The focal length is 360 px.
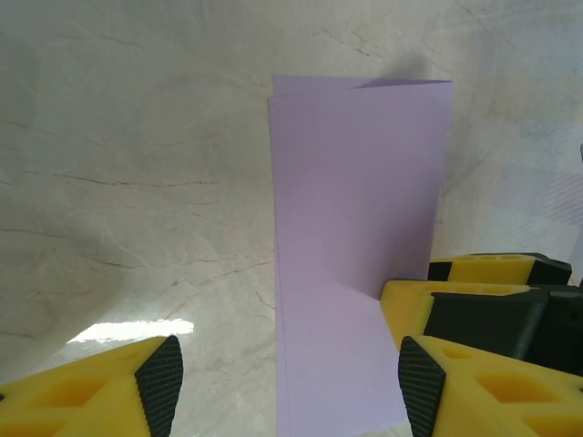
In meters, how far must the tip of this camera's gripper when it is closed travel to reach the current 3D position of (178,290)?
0.043

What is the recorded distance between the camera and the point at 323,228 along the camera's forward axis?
152 mm

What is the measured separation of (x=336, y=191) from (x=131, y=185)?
84mm

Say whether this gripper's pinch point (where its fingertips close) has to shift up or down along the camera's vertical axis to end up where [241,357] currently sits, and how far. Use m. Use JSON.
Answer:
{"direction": "down", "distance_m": 0.019}

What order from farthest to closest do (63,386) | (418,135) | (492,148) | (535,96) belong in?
1. (535,96)
2. (492,148)
3. (418,135)
4. (63,386)

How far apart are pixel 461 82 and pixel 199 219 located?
167mm

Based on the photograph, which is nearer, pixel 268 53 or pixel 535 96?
pixel 268 53

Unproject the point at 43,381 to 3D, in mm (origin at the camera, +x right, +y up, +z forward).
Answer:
(-47, -31, 68)

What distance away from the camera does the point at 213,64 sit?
102 mm

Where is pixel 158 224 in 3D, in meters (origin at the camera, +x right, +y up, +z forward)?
(-0.037, -0.001, 0.104)

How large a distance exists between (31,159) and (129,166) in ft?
0.071

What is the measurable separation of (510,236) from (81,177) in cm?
35.2

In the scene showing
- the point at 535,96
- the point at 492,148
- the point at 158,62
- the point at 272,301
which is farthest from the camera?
the point at 535,96

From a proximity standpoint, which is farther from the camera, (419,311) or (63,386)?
(419,311)

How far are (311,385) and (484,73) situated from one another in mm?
202

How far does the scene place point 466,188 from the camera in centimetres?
23.6

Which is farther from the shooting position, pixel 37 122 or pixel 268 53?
pixel 268 53

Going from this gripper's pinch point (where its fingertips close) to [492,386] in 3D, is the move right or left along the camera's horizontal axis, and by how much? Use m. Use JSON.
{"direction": "right", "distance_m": 0.041}

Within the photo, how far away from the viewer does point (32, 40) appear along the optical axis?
7.5cm

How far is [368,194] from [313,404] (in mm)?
112

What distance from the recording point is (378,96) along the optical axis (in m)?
0.153

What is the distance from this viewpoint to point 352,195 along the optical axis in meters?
0.160

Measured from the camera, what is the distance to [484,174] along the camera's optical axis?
249mm

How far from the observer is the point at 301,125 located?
129mm

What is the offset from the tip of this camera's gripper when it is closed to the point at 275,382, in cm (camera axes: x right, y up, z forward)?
(-0.6, -3.8, 6.6)

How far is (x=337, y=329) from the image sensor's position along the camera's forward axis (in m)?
0.180

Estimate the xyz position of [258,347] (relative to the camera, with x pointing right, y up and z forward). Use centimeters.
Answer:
(-1.1, -5.2, 14.6)
